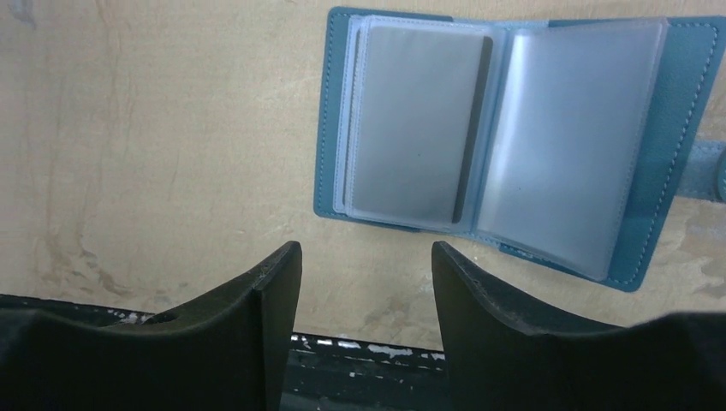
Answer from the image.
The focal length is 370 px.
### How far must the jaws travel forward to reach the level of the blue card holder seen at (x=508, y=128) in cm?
Around 5.6 cm to go.

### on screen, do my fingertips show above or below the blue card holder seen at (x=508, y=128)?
The fingertips appear below the blue card holder seen at (x=508, y=128) in the photo.

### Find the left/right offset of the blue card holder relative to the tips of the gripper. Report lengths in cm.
6.6 cm to the right to line up with the blue card holder.

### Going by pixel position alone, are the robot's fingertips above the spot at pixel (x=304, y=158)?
No.

